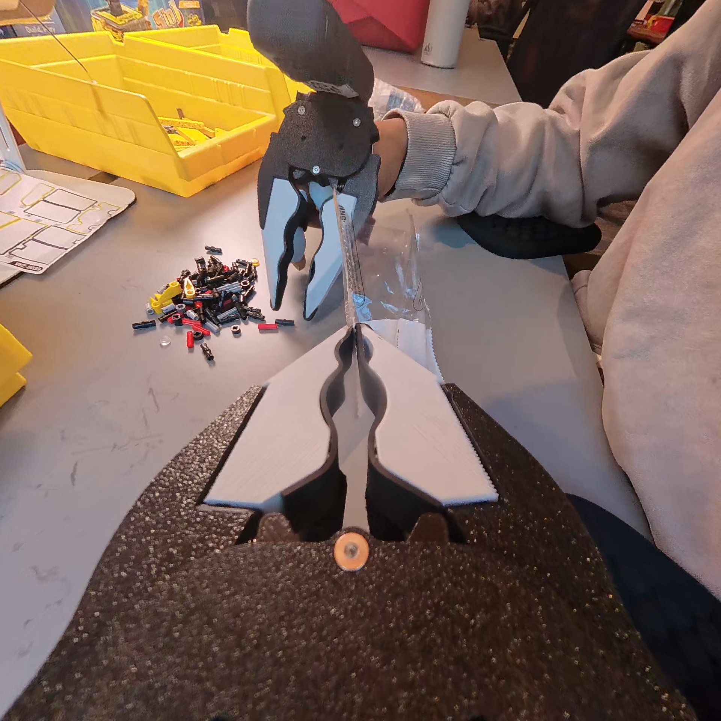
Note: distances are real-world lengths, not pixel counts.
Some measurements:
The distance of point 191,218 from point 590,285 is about 17.5 inches.
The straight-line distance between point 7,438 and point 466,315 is 13.9 inches.
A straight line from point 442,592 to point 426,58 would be 42.9 inches long.
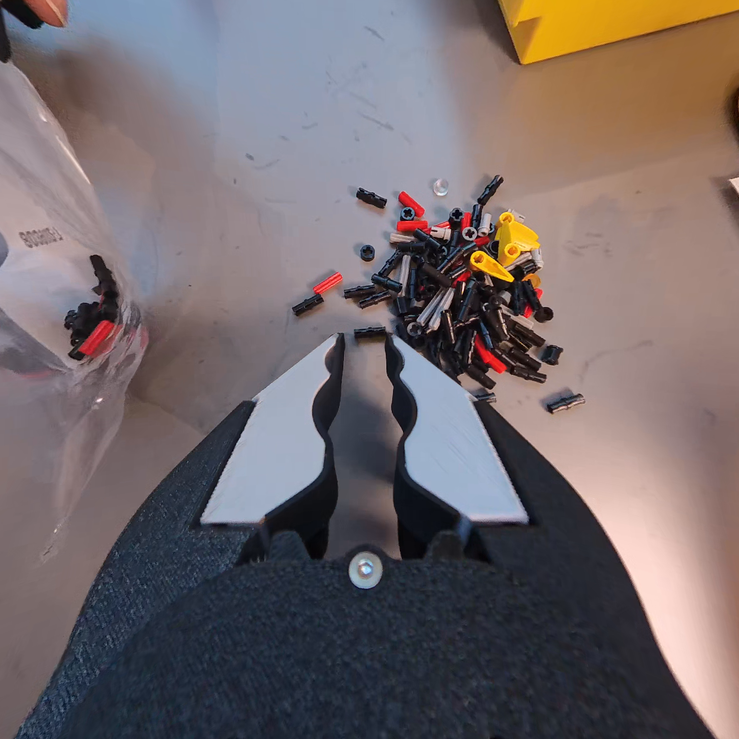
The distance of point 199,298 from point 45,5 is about 4.2 inches.
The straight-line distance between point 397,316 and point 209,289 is 3.9 inches.
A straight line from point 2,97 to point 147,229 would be 3.6 inches long.
